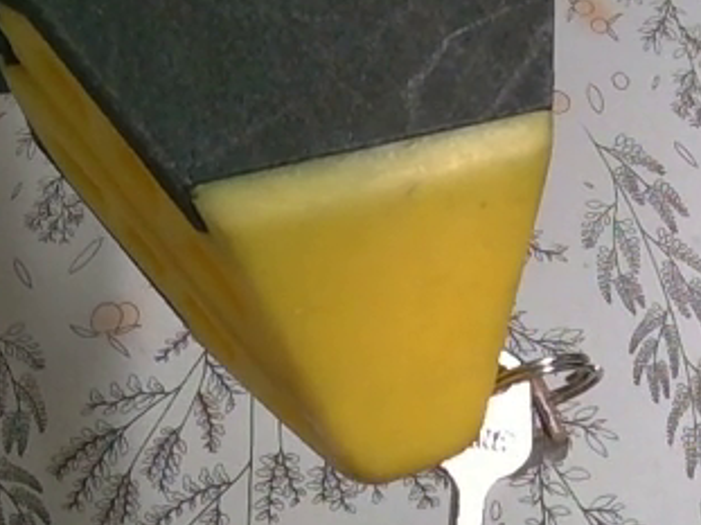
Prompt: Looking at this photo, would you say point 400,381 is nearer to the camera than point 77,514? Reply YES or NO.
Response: YES.

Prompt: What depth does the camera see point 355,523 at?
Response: 22.6 centimetres.

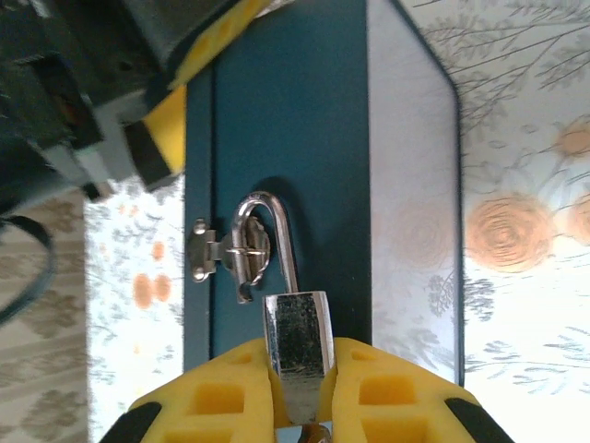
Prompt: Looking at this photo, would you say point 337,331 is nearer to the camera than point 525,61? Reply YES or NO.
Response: YES.

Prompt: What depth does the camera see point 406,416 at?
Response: 5.9 centimetres.

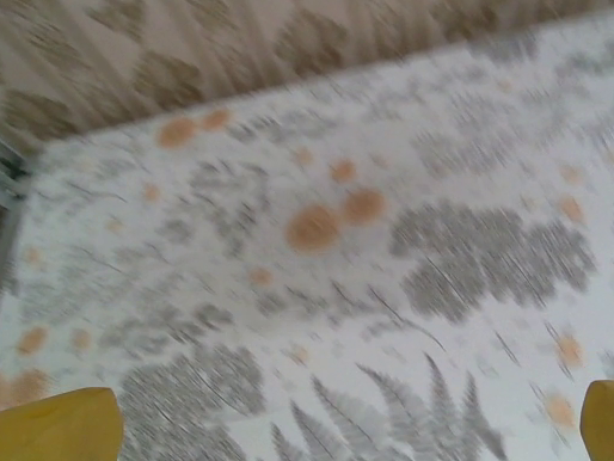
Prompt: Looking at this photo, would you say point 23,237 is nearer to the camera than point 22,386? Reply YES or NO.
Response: NO.

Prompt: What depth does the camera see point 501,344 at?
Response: 27.2 centimetres.

